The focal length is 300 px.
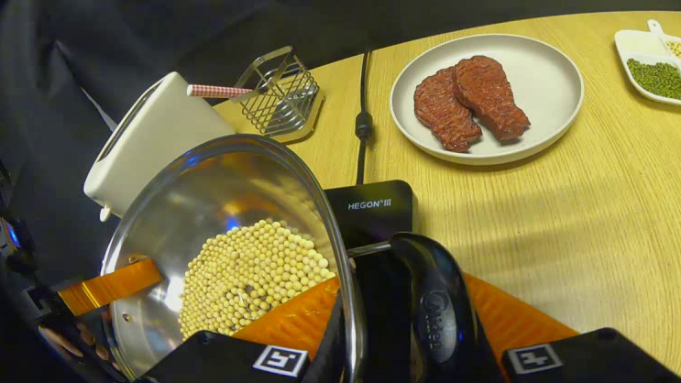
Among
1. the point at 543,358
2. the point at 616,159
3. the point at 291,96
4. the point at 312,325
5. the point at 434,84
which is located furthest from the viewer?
the point at 291,96

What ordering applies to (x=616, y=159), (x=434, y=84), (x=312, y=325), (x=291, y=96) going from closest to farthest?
(x=312, y=325)
(x=616, y=159)
(x=434, y=84)
(x=291, y=96)

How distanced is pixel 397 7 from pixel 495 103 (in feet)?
0.900

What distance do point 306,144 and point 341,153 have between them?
6.2cm

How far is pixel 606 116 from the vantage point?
190 millimetres

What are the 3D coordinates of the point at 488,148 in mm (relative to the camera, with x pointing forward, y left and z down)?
(244, -136, -43)

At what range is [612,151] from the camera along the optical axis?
175 mm

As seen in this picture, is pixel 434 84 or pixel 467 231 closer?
pixel 467 231

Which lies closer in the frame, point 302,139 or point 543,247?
point 543,247

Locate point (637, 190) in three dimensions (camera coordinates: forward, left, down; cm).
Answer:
(14.8, -23.7, 1.0)

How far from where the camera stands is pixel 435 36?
15.22 inches

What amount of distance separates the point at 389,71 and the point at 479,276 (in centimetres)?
33.1

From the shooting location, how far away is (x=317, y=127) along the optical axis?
0.375 m

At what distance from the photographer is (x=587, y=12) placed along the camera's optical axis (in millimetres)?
267

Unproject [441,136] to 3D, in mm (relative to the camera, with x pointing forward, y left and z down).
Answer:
(260, -94, -57)

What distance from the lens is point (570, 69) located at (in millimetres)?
210

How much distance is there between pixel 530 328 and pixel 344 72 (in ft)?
1.474

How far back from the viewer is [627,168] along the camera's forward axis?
161 millimetres

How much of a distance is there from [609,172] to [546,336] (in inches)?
7.87

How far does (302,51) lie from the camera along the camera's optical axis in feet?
1.576

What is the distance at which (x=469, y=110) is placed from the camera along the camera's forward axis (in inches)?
10.14

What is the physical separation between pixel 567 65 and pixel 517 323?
0.298 meters
